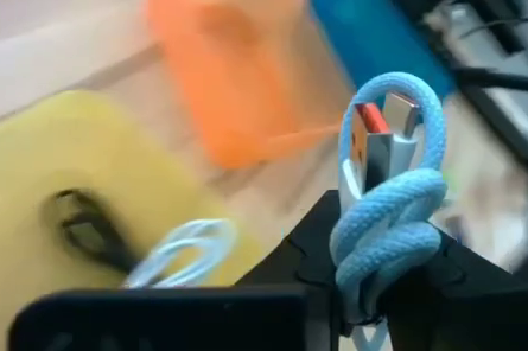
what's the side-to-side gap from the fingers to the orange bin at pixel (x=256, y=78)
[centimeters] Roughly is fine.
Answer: 7cm to the left
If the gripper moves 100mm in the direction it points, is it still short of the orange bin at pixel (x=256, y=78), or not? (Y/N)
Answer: Y
